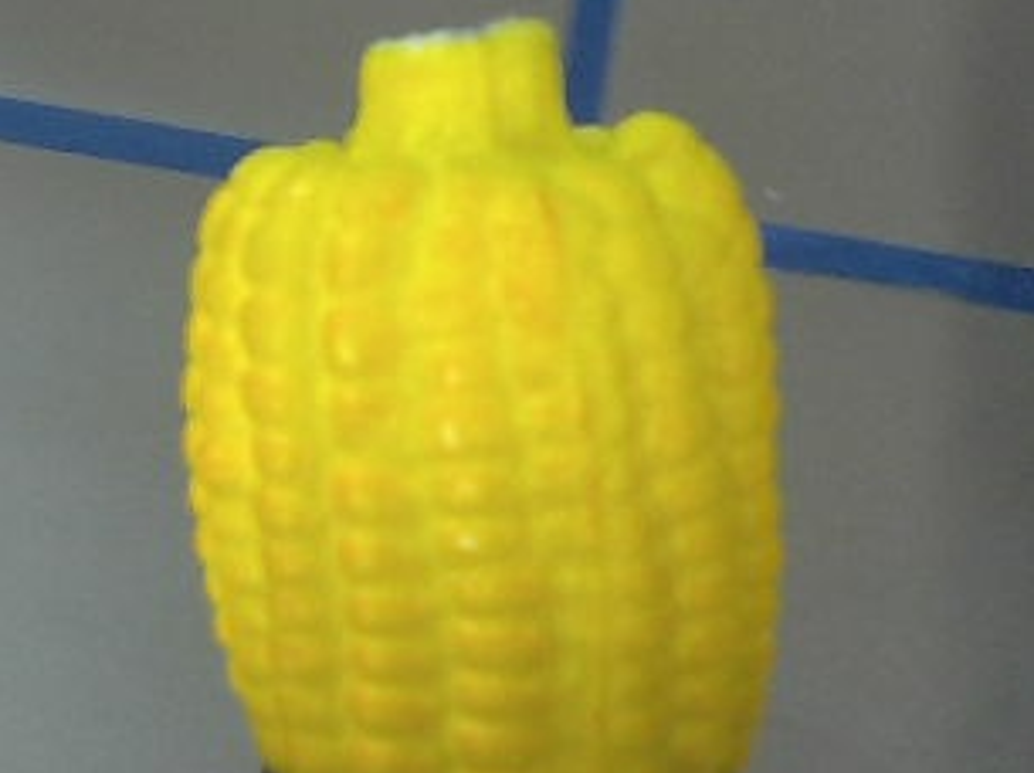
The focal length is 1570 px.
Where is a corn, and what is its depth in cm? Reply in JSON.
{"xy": [479, 388], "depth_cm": 11.1}
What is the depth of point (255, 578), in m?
0.12
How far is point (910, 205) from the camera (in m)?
0.34
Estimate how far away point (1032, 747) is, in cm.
34.2
